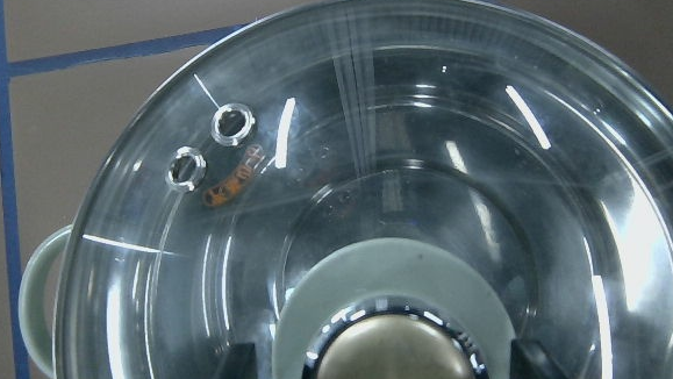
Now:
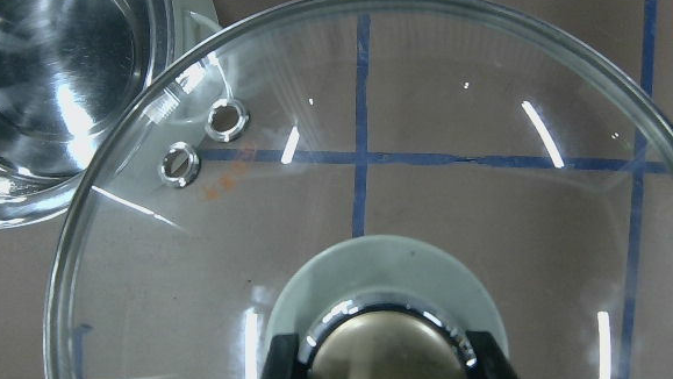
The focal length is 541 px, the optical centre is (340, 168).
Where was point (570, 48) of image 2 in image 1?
moved
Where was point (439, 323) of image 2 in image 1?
moved
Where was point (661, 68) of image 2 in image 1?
out of view
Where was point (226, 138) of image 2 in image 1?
moved
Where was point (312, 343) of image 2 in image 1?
moved
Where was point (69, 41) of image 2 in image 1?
hidden
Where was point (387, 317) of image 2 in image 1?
moved
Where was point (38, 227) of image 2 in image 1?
out of view
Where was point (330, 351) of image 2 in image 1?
moved
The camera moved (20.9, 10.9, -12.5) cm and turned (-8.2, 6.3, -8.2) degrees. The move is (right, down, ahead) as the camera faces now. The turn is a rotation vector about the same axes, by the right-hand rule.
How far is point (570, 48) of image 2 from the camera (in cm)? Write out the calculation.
In image 1: it moved, so can't triangulate
Depth by eye: about 19.2 cm
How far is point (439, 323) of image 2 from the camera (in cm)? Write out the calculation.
In image 1: it moved, so can't triangulate
Depth by eye: about 12.9 cm
